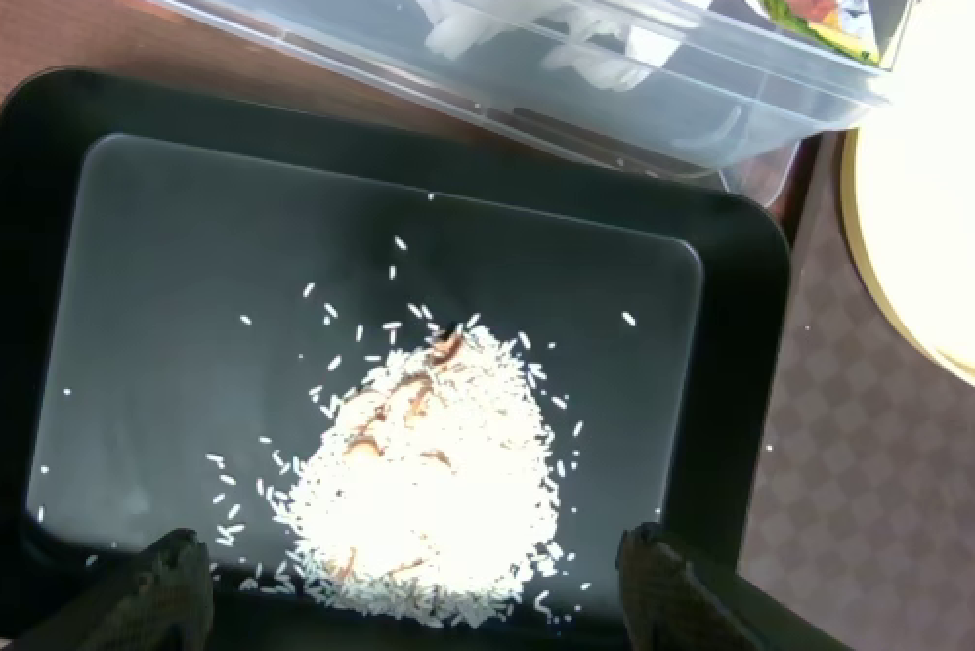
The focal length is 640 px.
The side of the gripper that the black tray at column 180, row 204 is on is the left.
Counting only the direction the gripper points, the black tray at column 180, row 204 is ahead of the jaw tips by 16.9 cm.
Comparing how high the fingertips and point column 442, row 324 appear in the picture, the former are lower.
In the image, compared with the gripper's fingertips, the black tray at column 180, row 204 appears higher.
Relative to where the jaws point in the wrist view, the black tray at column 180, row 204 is 1.1 cm up.
